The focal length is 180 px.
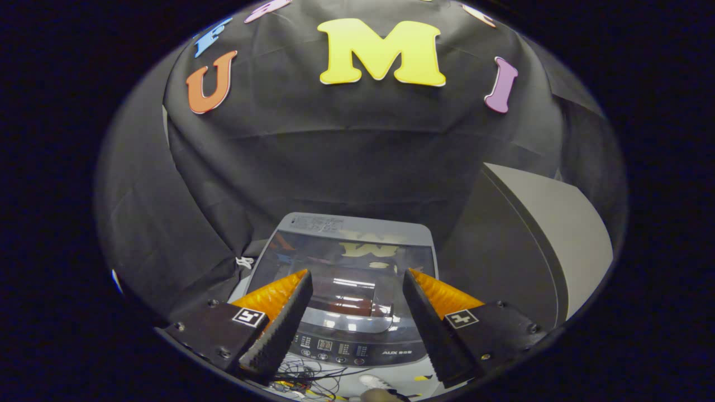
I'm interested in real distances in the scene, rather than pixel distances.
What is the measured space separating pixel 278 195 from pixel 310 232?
0.439 meters

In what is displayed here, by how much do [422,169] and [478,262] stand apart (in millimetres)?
462

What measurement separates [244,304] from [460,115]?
0.674m

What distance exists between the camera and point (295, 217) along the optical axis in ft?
1.276

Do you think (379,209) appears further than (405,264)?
Yes

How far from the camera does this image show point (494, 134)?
47.8cm

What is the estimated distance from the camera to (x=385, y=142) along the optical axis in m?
0.538

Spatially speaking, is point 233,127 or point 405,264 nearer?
point 405,264

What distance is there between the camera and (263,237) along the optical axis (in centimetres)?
93.1

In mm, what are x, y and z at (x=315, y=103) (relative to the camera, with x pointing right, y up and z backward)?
(-142, 343, -449)

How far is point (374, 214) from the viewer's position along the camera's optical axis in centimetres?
75.0

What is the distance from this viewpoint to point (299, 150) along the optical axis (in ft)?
1.844

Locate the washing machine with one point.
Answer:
(346,290)

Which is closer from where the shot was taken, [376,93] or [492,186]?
[492,186]

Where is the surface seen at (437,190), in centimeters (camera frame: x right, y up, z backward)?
(29.4, 5.4, -66.1)

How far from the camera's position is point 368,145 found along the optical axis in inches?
21.59

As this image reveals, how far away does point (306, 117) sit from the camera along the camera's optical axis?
1.579ft

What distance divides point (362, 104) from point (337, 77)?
0.126 metres
